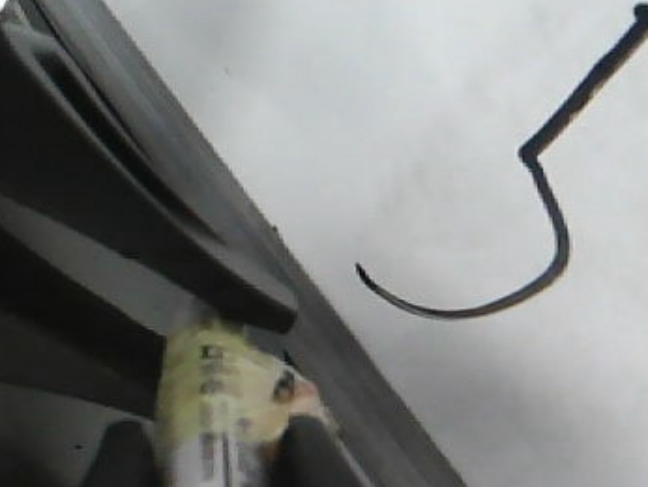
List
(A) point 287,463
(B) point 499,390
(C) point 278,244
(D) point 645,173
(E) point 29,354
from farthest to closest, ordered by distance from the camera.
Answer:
(C) point 278,244 → (B) point 499,390 → (D) point 645,173 → (E) point 29,354 → (A) point 287,463

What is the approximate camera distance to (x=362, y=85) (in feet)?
0.824

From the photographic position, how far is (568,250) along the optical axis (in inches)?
8.86

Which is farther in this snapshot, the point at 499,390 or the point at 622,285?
the point at 499,390

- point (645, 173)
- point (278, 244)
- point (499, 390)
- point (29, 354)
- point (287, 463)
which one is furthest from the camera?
point (278, 244)

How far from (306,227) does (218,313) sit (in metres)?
0.117

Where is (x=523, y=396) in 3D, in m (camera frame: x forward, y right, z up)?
(0.237, 0.049, -0.038)

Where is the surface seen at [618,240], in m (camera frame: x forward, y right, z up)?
(0.218, 0.066, 0.001)

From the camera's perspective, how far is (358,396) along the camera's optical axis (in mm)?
261

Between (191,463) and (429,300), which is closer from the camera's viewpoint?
(191,463)

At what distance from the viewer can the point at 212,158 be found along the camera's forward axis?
285 mm

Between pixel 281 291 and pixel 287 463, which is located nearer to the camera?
pixel 287 463

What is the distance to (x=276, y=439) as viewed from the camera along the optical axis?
115 millimetres

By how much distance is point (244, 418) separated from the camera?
11.6 cm

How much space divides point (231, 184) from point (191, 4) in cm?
5.8

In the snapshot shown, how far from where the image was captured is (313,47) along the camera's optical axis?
258 mm

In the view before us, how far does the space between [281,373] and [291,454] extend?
37 millimetres

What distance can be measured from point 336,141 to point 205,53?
0.056m

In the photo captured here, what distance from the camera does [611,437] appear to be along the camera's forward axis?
226 mm

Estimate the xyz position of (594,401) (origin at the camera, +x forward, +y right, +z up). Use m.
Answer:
(0.227, 0.063, -0.037)

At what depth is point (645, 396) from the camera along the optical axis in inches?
8.64

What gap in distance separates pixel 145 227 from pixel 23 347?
0.031 metres
